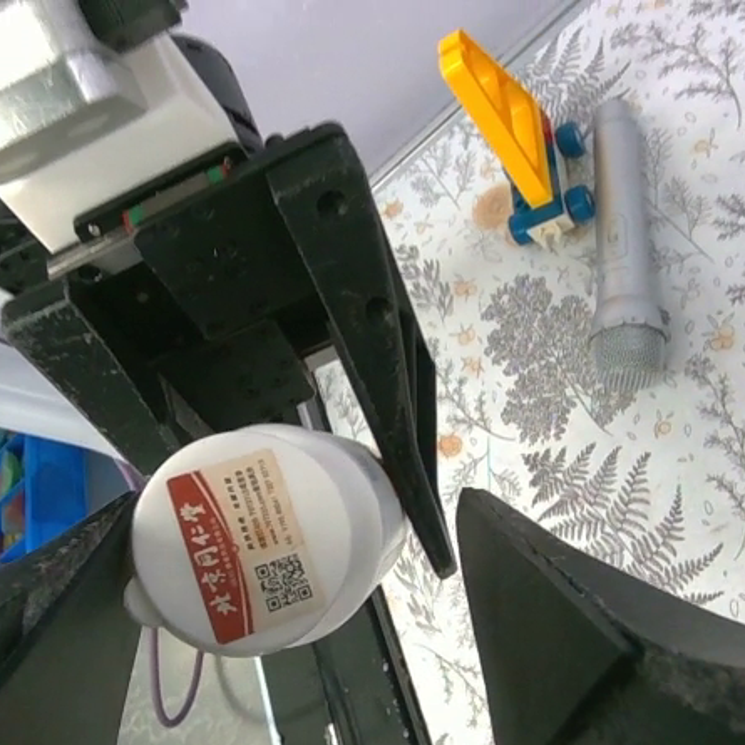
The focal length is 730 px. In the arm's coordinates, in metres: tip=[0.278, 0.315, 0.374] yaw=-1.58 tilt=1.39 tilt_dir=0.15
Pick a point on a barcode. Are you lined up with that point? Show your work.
Barcode: at (280, 576)
Where the gripper would land if it went straight down: (306, 498)
Offset right in the image ≈ 0.005 m (measured in the arm's xy plane; from this camera angle, the point appears left of the landing spot)
Offset up in the image ≈ -0.019 m
Image right, in the arm's axes = (cos(yaw), sin(yaw)) = (cos(-1.58), sin(-1.58)) = (-0.009, -1.000)
Image up, in the arm's axes = (-sin(yaw), cos(yaw)) = (1.000, -0.009)
Move = offset right · image right + offset up · image up = 0.005 · (-0.009, -1.000) + (-0.019) · (1.000, -0.009) = (-0.019, -0.005) m
New position = tip + move = (0.278, 0.315) + (-0.019, -0.005) = (0.259, 0.310) m
Length of the move = √((-0.019)² + (-0.005)²) = 0.01965 m
Lined up (within 0.02 m)? 0.01965 < 0.02, so yes
